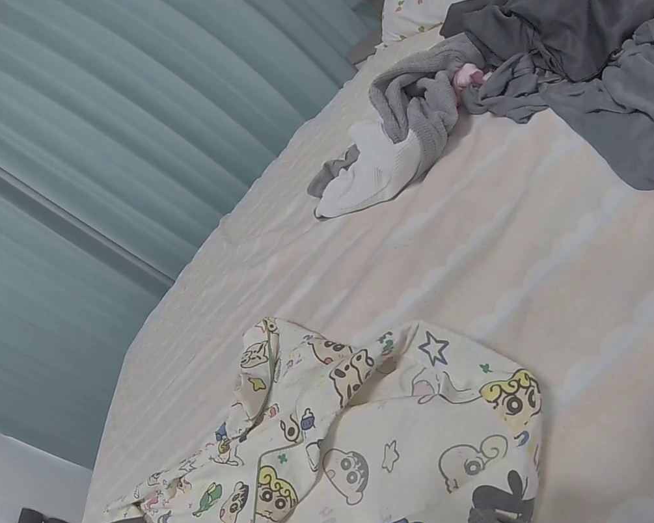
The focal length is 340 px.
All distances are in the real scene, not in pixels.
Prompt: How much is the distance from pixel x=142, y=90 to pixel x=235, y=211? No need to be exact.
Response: roughly 69 centimeters

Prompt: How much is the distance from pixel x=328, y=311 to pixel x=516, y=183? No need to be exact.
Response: roughly 23 centimeters

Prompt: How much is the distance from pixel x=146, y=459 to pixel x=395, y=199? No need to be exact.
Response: roughly 61 centimeters

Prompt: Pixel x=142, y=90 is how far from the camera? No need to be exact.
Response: roughly 125 centimeters

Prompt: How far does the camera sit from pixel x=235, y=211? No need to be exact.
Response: roughly 120 centimeters

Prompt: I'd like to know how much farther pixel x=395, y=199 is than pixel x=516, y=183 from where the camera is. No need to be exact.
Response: roughly 13 centimeters

